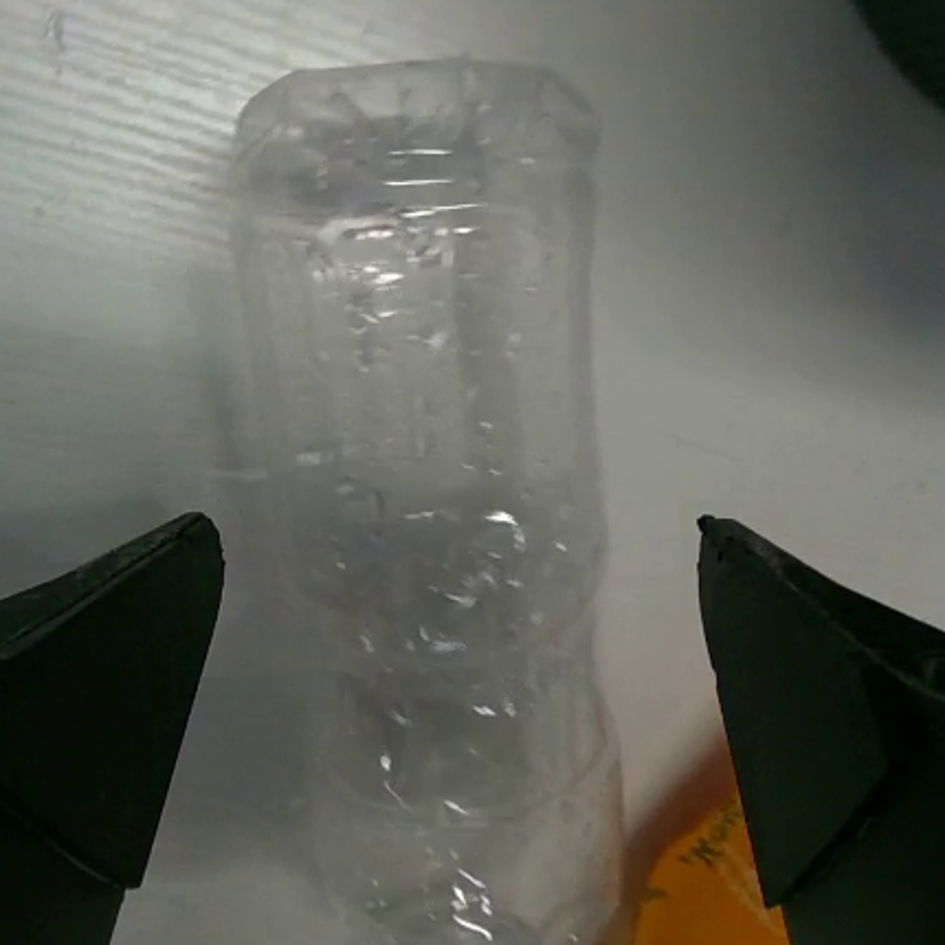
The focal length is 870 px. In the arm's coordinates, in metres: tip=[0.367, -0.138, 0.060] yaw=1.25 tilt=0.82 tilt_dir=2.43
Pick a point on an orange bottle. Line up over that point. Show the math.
Orange bottle: at (702, 895)
Spot straight below the gripper: (385, 487)
Gap right in the image ≈ 0.068 m
Gap up in the image ≈ -0.100 m
Image right, in the arm's axes = (cos(yaw), sin(yaw)) = (cos(1.25), sin(1.25)) = (0.315, 0.949)
Image up, in the arm's axes = (-sin(yaw), cos(yaw)) = (-0.949, 0.315)
Move = gap right × image right + gap up × image up = 0.068 × (0.315, 0.949) + (-0.100) × (-0.949, 0.315) = (0.116, 0.033) m
New position = tip + move = (0.367, -0.138) + (0.116, 0.033) = (0.483, -0.105) m
Distance to move = √(0.116² + 0.033²) = 0.121 m
Lined up before the move (within 0.02 m)? 0.121 ≥ 0.02, so no
